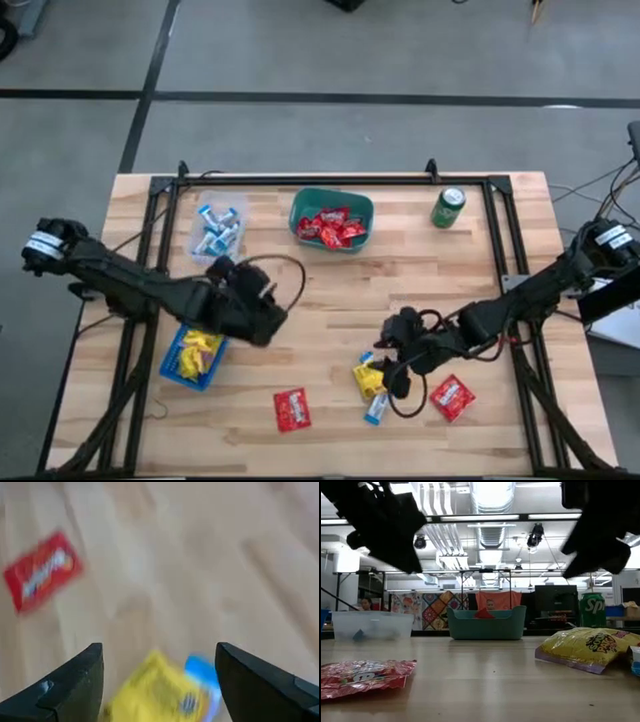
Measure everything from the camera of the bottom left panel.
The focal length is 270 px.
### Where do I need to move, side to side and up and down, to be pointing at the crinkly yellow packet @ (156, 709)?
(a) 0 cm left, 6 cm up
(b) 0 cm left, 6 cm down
b

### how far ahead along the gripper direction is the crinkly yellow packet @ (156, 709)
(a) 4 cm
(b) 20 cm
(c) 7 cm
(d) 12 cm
a

